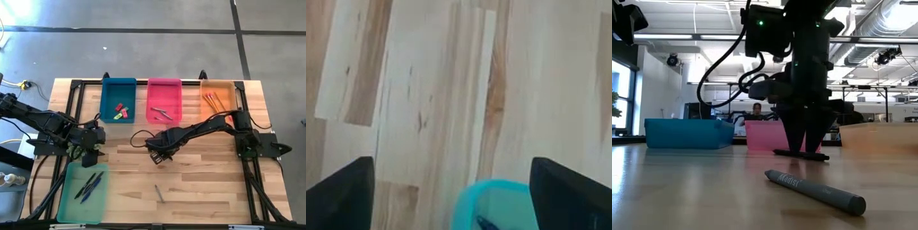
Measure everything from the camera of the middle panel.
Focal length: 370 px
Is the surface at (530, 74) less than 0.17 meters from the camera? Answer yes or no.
no
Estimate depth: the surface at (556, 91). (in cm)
roughly 31.9 centimeters
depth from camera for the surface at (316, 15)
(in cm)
roughly 27.9 centimeters
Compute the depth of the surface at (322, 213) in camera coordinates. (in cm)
roughly 6.8 centimeters
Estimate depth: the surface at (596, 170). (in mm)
roughly 320 millimeters
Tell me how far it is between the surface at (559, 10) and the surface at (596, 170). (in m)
roughly 0.141 meters
